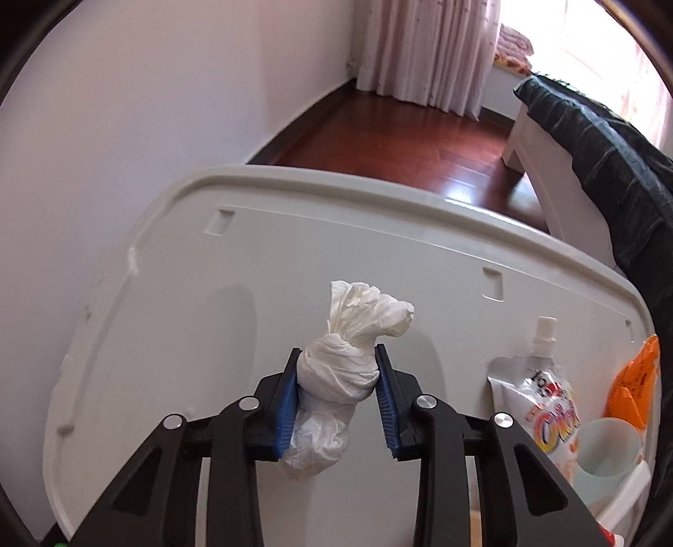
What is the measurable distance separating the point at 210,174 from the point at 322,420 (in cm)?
23.2

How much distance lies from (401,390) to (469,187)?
963 millimetres

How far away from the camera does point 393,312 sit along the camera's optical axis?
0.107 meters

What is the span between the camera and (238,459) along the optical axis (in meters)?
0.051

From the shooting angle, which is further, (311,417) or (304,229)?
(304,229)

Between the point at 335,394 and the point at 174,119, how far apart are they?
0.580 metres

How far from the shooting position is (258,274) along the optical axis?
0.529ft

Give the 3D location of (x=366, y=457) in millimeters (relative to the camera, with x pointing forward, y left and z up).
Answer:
(110, -14, -83)

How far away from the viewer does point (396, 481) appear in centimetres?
10.3

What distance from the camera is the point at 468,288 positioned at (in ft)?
0.523

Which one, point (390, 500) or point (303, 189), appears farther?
point (303, 189)

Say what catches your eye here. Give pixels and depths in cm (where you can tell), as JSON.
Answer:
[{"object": "orange wrapper", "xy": [635, 379]}, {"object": "white plastic lid", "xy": [210, 295], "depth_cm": 15.3}, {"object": "pale cup", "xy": [606, 455]}, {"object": "dark cover", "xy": [610, 147]}, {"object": "spouted drink pouch", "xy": [543, 396], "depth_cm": 10.8}, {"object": "twisted white tissue wad", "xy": [362, 312], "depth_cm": 10.9}]

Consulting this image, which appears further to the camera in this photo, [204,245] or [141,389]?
[204,245]

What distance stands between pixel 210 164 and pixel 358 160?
54.5 centimetres

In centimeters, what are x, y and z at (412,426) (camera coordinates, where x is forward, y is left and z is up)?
(6.8, -2.2, -4.1)

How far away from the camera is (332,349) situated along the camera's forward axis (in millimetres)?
98

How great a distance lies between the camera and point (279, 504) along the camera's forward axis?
0.095 metres

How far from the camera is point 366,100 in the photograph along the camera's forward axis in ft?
4.082
